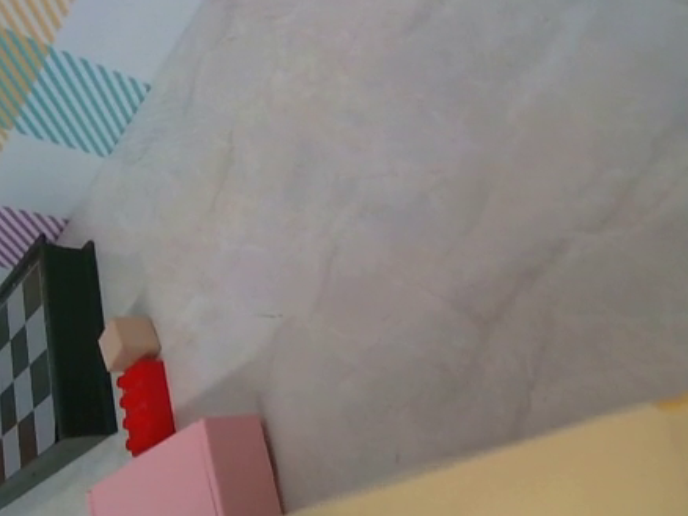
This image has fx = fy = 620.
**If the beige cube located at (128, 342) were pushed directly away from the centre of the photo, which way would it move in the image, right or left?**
Left

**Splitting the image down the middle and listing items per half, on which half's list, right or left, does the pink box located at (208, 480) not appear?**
Right

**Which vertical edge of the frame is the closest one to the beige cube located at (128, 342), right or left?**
Left

